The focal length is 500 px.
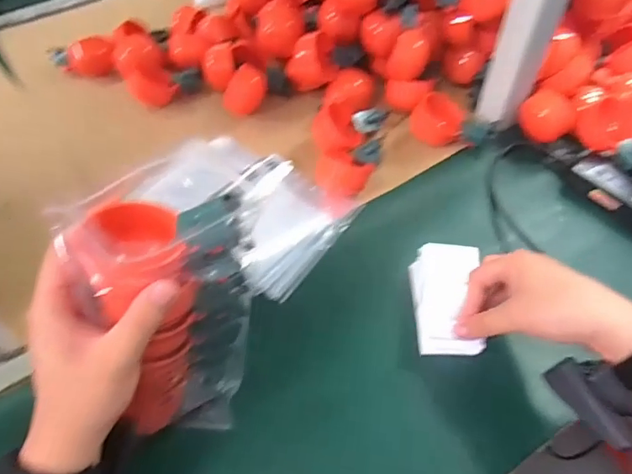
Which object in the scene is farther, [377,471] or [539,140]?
[539,140]

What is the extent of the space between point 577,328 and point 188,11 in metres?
0.676

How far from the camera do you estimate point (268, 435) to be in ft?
1.401

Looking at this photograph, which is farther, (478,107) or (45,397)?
(478,107)

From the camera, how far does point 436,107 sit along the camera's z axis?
637mm

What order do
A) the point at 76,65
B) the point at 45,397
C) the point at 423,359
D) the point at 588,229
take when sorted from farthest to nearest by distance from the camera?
the point at 76,65 > the point at 588,229 > the point at 423,359 > the point at 45,397

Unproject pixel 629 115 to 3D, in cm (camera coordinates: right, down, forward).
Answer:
(37.5, -14.5, 60.3)

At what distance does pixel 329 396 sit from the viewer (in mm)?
442

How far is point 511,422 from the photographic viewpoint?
0.442m

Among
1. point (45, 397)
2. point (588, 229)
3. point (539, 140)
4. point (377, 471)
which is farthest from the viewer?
point (539, 140)

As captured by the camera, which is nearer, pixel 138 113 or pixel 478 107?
pixel 478 107

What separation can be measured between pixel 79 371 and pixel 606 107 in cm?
63.2

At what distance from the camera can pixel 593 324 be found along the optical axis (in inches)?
14.70

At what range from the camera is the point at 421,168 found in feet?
2.075

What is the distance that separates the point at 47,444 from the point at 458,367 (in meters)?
0.340

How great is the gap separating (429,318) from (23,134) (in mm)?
616

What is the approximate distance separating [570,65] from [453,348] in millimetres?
387

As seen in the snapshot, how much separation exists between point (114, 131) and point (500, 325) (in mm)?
622

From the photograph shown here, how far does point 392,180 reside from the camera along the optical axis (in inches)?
24.35

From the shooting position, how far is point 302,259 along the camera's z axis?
535 millimetres

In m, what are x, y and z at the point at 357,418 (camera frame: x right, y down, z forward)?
(0.035, 0.152, 0.421)

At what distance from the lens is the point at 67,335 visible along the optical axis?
30.6 centimetres

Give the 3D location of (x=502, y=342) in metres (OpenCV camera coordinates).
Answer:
(0.182, 0.103, 0.491)
